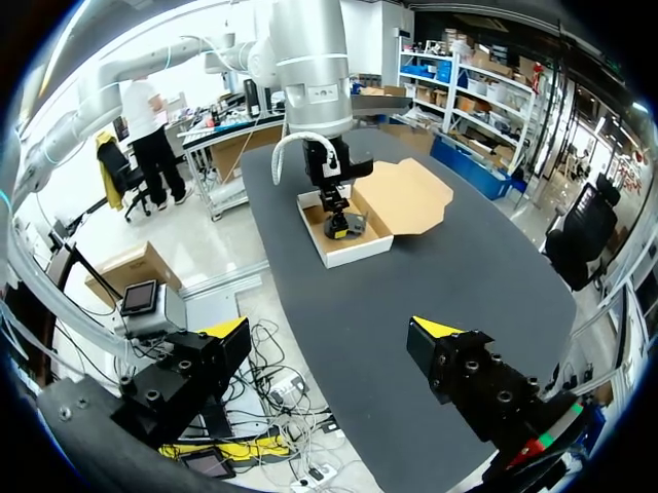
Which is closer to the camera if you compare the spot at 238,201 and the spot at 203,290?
spot at 203,290
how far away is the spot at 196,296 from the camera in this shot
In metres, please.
1.111
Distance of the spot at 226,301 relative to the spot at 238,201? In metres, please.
0.904
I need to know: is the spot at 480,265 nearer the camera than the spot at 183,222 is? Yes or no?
Yes
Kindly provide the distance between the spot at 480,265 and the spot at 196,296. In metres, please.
1.378
